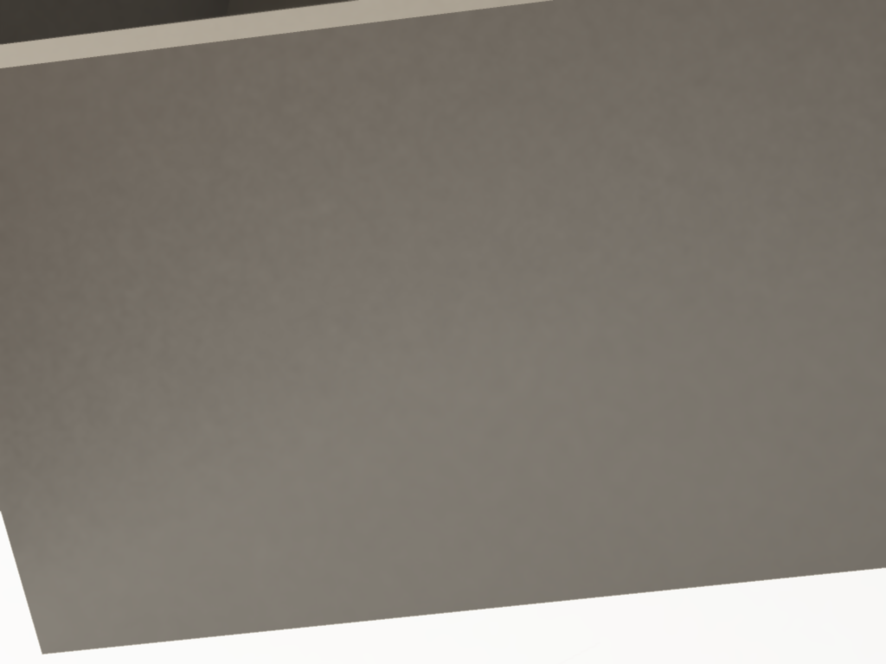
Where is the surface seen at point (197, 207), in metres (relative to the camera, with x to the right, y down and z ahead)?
(-0.041, -0.021, 0.392)

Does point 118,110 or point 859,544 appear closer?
point 118,110

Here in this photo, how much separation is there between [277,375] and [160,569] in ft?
0.159

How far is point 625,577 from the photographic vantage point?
432 millimetres

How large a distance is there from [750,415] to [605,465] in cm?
2.8

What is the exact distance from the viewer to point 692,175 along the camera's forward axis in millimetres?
388

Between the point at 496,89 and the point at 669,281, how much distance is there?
0.153 feet

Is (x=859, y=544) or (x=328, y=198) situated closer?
(x=328, y=198)

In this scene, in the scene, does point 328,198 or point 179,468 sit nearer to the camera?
point 328,198

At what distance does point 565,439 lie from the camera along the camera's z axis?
1.365 feet

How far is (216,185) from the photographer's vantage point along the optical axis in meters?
0.390

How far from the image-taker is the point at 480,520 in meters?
0.425

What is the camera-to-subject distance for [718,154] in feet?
1.267

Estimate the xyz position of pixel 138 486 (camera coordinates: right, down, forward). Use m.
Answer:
(-0.055, 0.028, 0.422)

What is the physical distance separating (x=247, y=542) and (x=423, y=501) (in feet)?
0.110

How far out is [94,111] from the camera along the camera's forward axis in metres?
0.383

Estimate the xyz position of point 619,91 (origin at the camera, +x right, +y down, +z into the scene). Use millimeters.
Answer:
(29, -39, 380)

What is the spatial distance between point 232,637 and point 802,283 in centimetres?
12.7

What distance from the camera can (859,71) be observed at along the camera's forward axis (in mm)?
378

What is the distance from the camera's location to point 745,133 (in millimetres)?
384

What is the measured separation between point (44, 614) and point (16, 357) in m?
0.057
